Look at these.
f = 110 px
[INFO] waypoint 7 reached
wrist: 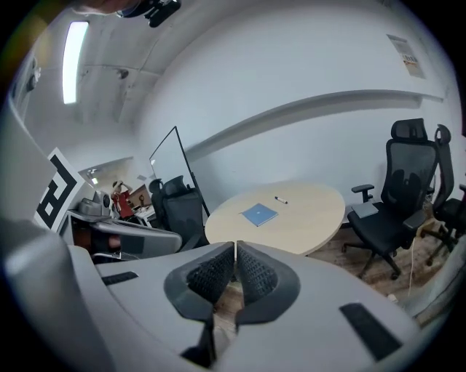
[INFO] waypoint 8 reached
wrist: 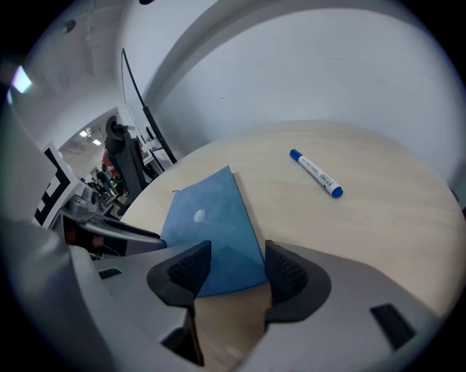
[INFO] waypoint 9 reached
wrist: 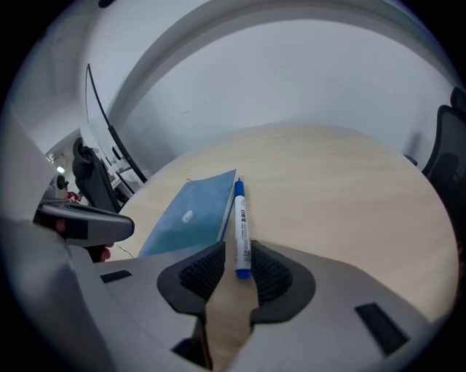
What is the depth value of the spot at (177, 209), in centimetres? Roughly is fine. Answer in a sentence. The camera sees the spot at (177, 209) at a depth of 21 cm.
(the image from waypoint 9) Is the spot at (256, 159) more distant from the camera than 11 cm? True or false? True
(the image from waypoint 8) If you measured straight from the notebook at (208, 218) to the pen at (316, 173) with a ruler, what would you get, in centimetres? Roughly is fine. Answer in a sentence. The segment joining the notebook at (208, 218) and the pen at (316, 173) has a length of 18 cm.
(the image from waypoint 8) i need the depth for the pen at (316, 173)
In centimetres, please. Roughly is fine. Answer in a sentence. The photo places the pen at (316, 173) at a depth of 15 cm.
